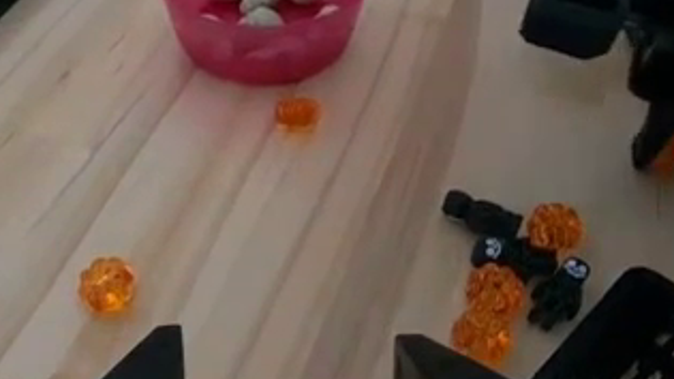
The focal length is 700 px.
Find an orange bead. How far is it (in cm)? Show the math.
Pixel: (105, 290)
Edge pixels: (106, 258), (106, 313)
Apparent size = 313 - 258 = 55 px
Real size ≈ 2.3 cm
Distance = focal length × real size / apparent size = 700 × 2.3 / 55 = 29.3 cm
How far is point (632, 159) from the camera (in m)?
0.337
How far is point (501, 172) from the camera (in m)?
0.334
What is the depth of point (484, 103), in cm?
36.3
